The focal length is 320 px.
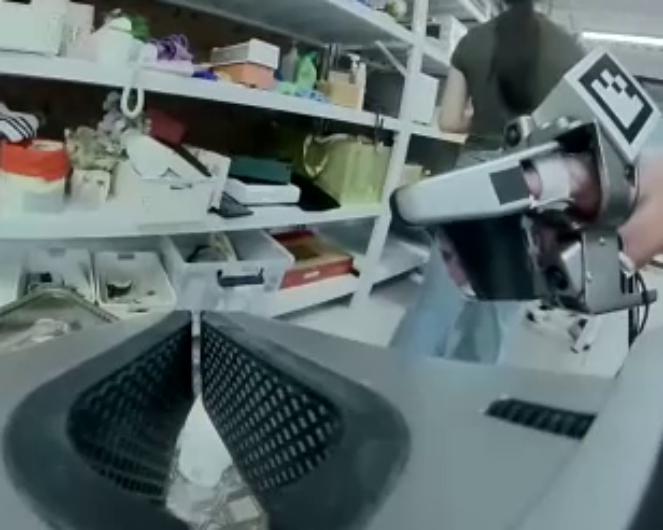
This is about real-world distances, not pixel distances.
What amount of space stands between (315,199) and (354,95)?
458mm

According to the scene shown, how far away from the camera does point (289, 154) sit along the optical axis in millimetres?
1546

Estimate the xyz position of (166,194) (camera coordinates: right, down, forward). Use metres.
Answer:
(-0.427, -0.169, 0.774)

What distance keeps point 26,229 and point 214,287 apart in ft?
2.03

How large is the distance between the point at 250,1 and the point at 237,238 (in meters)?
1.04

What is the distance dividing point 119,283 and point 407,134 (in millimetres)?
1479

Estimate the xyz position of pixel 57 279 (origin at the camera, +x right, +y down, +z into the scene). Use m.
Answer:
(-0.988, 0.128, 0.965)

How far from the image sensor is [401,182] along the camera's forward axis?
1852 mm

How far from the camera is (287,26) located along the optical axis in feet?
4.46

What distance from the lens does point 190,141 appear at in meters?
1.36

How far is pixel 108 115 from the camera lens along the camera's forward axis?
29.44 inches

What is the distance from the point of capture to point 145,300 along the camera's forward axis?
1.13 metres

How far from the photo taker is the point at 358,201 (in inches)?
61.54

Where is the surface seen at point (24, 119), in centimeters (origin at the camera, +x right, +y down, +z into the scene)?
(-78.6, -33.6, 53.5)

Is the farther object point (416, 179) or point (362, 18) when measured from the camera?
point (416, 179)

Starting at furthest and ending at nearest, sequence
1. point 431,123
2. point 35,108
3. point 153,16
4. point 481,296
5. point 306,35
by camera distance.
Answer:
point 431,123
point 306,35
point 153,16
point 35,108
point 481,296

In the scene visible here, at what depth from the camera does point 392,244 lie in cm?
253.3

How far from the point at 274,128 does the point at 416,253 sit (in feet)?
4.70

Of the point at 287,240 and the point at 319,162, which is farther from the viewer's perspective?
the point at 287,240

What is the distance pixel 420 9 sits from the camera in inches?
52.40

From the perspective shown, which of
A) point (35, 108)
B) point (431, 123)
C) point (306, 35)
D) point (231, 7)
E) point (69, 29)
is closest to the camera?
point (69, 29)

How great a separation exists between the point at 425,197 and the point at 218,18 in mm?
1553

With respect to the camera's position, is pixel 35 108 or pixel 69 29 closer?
pixel 69 29
